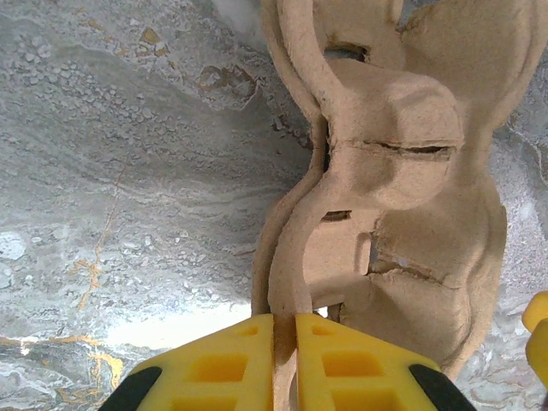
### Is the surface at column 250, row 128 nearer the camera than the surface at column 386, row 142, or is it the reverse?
the surface at column 386, row 142

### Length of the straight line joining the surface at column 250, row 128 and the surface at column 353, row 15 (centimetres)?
about 5.8 cm

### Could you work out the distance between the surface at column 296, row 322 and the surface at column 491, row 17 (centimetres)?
about 12.2 cm

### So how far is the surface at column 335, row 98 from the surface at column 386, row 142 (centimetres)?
about 1.9 cm

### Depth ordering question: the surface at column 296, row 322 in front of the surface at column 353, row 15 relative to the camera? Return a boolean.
true

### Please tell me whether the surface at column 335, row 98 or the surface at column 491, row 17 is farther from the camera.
the surface at column 491, row 17

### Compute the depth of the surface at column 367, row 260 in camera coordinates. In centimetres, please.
about 16.0 cm

